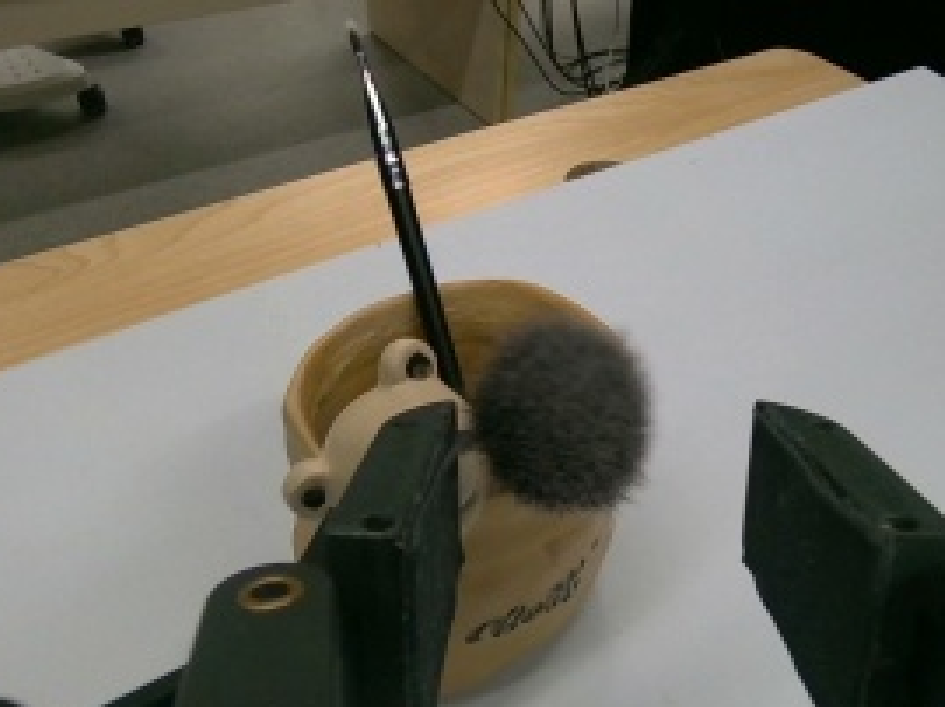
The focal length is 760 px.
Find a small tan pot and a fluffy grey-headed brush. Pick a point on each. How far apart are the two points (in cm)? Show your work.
Small tan pot: at (533, 551), depth ~ 16.1 cm
Fluffy grey-headed brush: at (565, 393), depth ~ 9.2 cm
Difference in the image plane ~ 3.1 cm
Depth difference = 16.1 - 9.2 = 6.9 cm
Distance = sqrt(difference in the image plane**2 + depth difference**2) = sqrt(3.1**2 + 6.9**2) = 7.6 cm
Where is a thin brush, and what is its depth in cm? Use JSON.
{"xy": [414, 260], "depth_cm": 18.1}
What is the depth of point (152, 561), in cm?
21.7
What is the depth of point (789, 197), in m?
0.375
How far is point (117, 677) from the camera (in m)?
0.194
